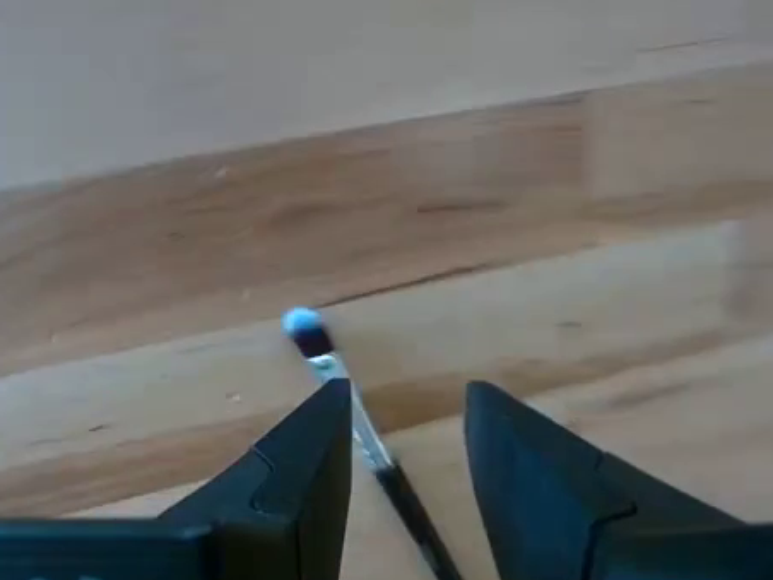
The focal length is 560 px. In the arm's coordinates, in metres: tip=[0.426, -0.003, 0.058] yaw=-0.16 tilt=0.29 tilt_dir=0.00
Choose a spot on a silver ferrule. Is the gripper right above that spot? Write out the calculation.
Silver ferrule: pixel (325, 365)
Going straight down, the gripper lands at: (356, 334)
Offset right in the image ≈ -0.009 m
Offset up in the image ≈ -0.008 m
Image right, in the arm's axes = (cos(yaw), sin(yaw)) = (cos(-0.16), sin(-0.16)) = (0.987, -0.159)
Image up, in the arm's axes = (-sin(yaw), cos(yaw)) = (0.159, 0.987)
Move = offset right × image right + offset up × image up = -0.009 × (0.987, -0.159) + (-0.008) × (0.159, 0.987) = (-0.010, -0.006) m
New position = tip + move = (0.426, -0.003) + (-0.010, -0.006) = (0.416, -0.009) m
Length of the move = √((-0.010)² + (-0.006)²) = 0.012 m
Lined up (within 0.02 m)? 0.012 < 0.02, so yes
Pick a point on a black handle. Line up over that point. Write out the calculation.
Black handle: pixel (390, 476)
Going straight down, the gripper lands at: (356, 334)
Offset right in the image ≈ 0.011 m
Offset up in the image ≈ -0.047 m
Image right, in the arm's axes = (cos(yaw), sin(yaw)) = (cos(-0.16), sin(-0.16)) = (0.987, -0.159)
Image up, in the arm's axes = (-sin(yaw), cos(yaw)) = (0.159, 0.987)
Move = offset right × image right + offset up × image up = 0.011 × (0.987, -0.159) + (-0.047) × (0.159, 0.987) = (0.003, -0.048) m
New position = tip + move = (0.426, -0.003) + (0.003, -0.048) = (0.429, -0.051) m
Length of the move = √(0.003² + (-0.048)²) = 0.048 m
Already lined up (within 0.02 m)? 0.048 ≥ 0.02, so no
